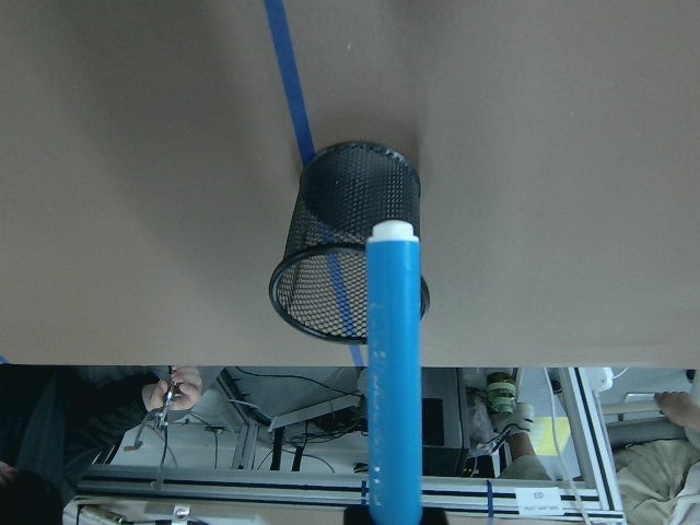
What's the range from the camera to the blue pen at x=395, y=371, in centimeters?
12.4 cm.

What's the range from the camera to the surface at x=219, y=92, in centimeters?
30.2 cm.

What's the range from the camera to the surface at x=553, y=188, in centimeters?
33.4 cm.

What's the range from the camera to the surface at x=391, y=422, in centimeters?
12.4 cm.

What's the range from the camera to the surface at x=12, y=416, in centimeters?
87.9 cm.

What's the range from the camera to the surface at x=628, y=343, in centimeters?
45.2 cm.

